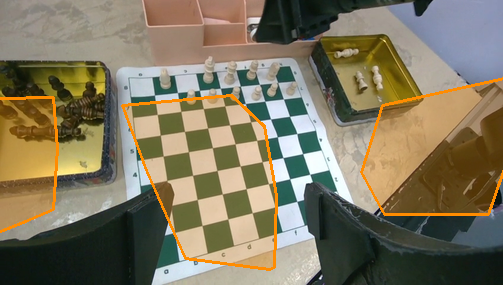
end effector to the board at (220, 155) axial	17.6cm.
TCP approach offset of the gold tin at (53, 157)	13.9cm.
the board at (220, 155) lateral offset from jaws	4.6cm to the left.
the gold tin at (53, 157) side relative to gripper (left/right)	Left.
